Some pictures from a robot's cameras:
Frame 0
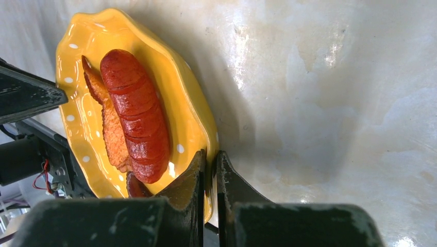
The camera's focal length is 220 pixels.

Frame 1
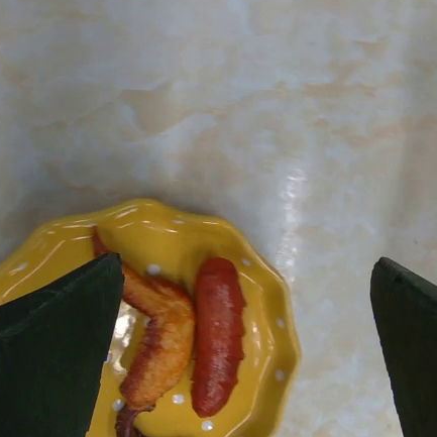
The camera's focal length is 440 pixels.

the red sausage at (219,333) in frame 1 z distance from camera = 25 centimetres
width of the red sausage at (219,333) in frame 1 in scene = 3 centimetres
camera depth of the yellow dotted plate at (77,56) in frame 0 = 19 centimetres
